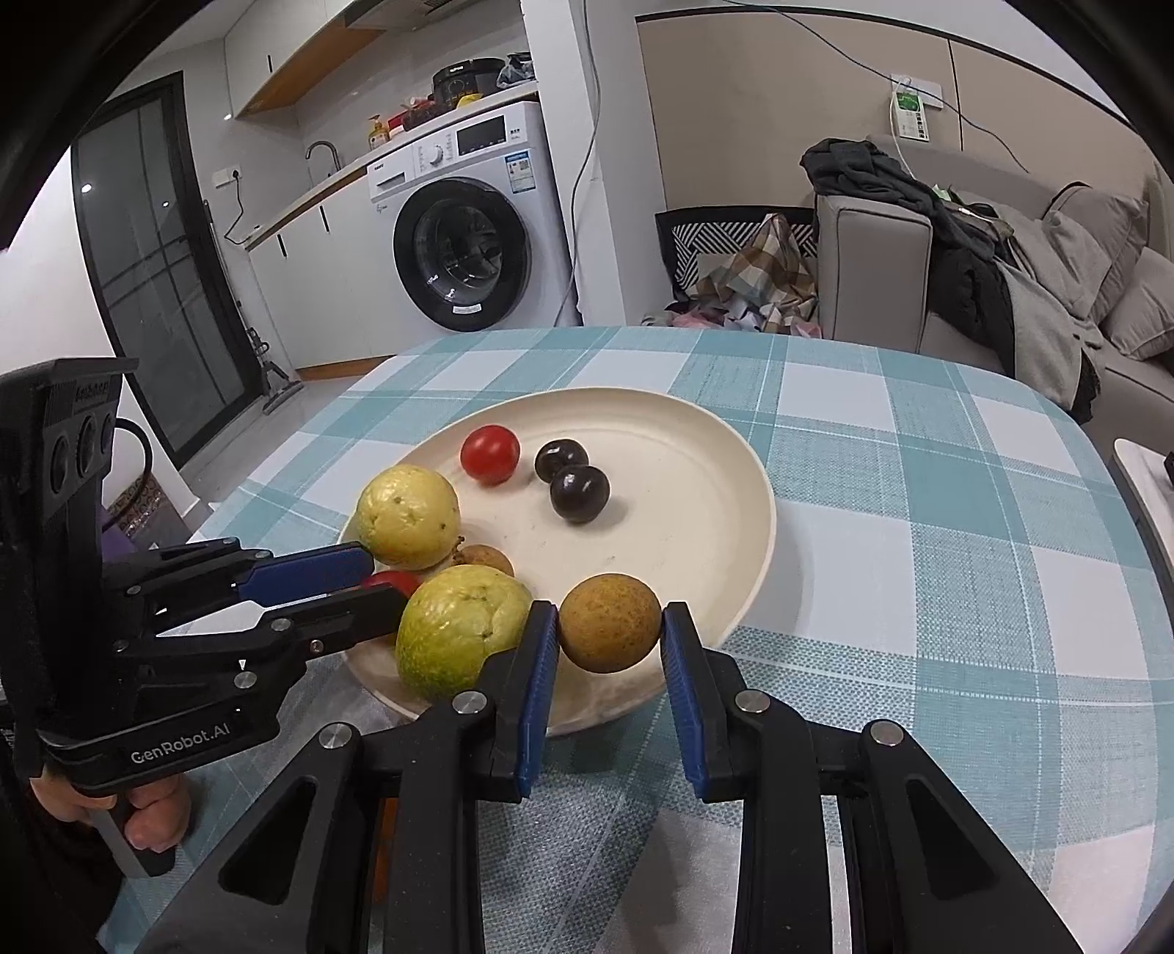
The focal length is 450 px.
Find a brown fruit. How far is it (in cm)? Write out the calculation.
Pixel: (610, 621)
Opposite edges: (560, 623), (660, 623)
Apparent size = 660 - 560 = 100 px
Actual size ≈ 2.6 cm
Depth = focal length * actual size / apparent size = 450 * 2.6 / 100 = 11.7 cm
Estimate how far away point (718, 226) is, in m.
1.236
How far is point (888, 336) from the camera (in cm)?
68.6
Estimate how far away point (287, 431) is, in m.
1.540
